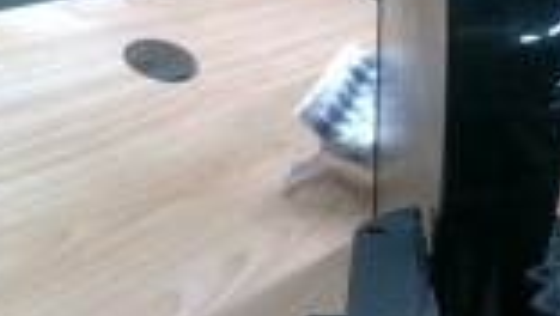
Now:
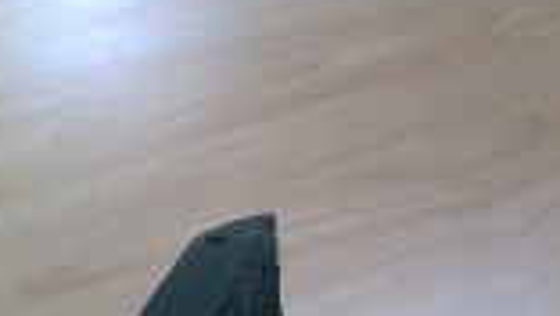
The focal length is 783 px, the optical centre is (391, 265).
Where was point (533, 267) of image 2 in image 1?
out of view
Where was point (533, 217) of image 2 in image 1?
out of view
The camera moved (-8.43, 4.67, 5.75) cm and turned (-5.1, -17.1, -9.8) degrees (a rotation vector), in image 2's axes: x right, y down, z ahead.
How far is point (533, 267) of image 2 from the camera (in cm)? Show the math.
Match in image 1: out of view, so can't triangulate
Depth by eye: about 28.7 cm
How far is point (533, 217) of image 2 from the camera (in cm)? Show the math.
Match in image 1: out of view, so can't triangulate
Depth by eye: about 30.0 cm
